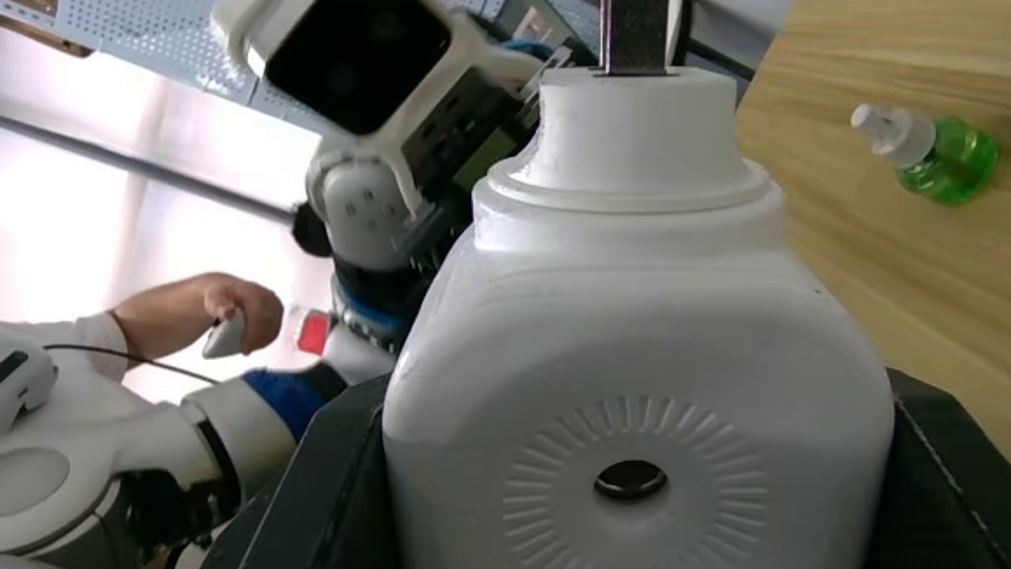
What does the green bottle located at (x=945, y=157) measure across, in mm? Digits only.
39
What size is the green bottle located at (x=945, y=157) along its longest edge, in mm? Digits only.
80
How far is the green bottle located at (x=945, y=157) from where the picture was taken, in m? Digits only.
0.369
